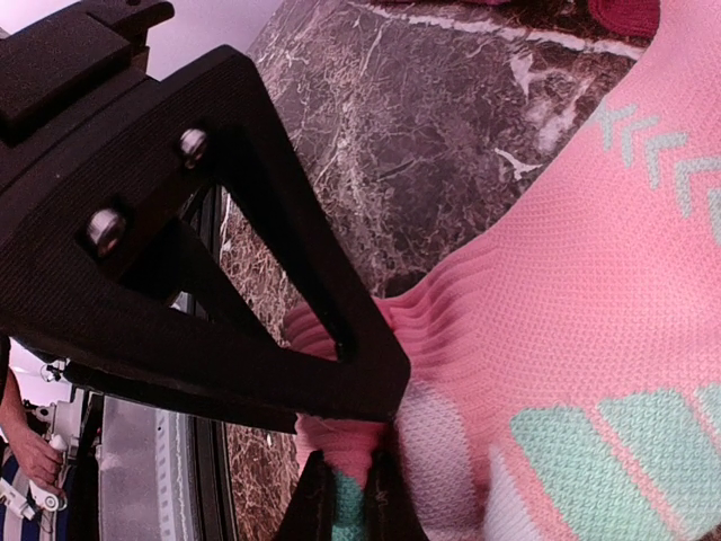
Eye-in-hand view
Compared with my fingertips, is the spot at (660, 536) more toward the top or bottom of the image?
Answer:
bottom
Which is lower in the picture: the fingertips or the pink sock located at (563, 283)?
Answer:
the fingertips
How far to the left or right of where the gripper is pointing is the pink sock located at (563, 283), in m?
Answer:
right by 0.043 m
